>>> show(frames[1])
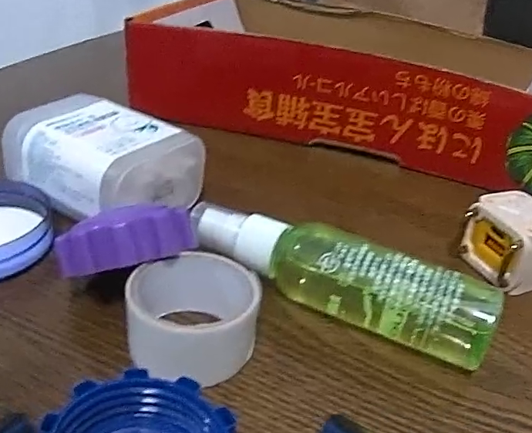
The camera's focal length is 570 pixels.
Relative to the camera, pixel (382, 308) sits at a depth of 20.4 cm.
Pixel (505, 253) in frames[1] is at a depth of 24.5 cm.
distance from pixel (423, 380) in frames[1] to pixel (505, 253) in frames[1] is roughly 8.1 cm
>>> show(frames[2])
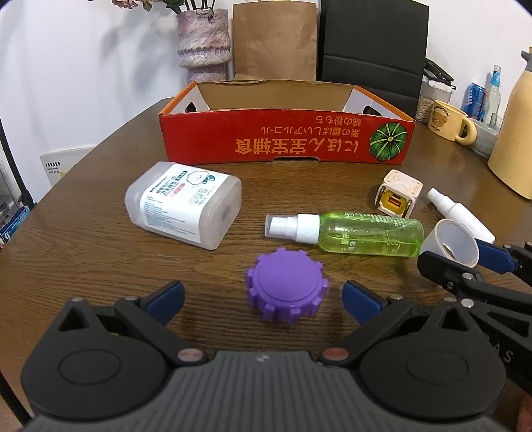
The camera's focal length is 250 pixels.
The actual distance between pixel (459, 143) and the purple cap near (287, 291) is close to 58.8 cm.
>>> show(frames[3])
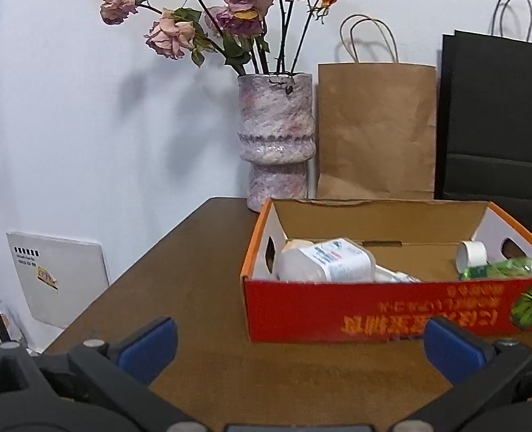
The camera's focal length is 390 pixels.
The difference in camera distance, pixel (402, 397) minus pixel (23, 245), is -76.9 cm.
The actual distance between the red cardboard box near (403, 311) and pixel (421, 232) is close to 24.1 cm.
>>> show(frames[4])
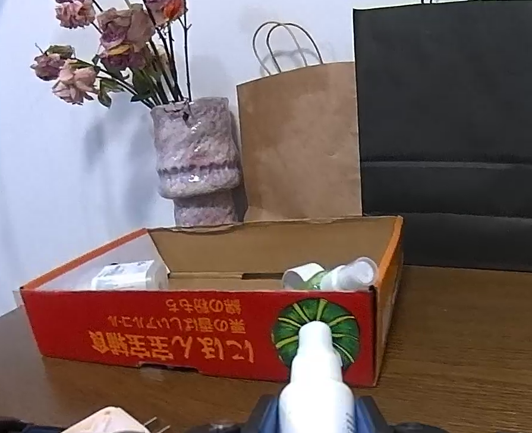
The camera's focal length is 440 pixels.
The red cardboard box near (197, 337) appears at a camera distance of 30.8 cm.
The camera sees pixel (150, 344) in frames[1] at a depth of 17.4 cm.
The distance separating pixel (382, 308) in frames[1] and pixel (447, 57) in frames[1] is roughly 40.8 cm.
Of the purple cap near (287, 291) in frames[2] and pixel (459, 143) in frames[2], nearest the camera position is the purple cap near (287, 291) in frames[2].
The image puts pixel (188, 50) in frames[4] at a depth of 76.4 cm.
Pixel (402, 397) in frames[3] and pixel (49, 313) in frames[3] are 119.8 cm apart.
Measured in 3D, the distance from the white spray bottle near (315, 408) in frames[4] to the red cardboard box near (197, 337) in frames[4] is 20.0 cm.
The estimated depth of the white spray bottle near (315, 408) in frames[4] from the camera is 12.1 cm.
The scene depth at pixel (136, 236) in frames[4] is 55.6 cm.
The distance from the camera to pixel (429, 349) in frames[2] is 5.2 cm.
